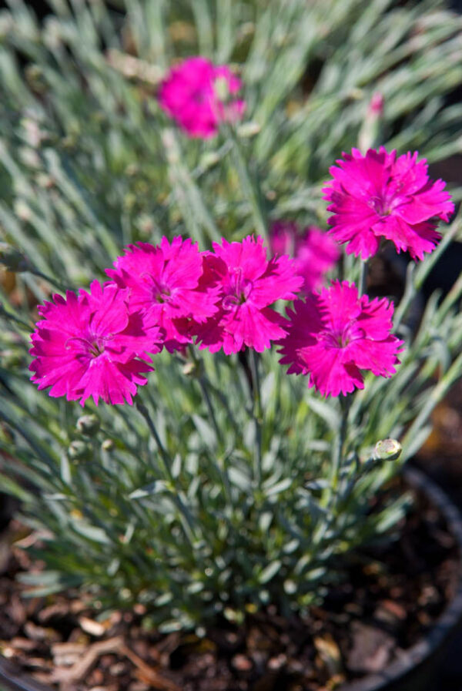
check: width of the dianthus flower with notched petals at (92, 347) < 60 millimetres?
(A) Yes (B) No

A

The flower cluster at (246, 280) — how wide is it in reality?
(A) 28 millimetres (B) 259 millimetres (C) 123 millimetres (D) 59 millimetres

C

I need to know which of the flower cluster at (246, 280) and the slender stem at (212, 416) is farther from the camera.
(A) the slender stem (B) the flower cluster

A

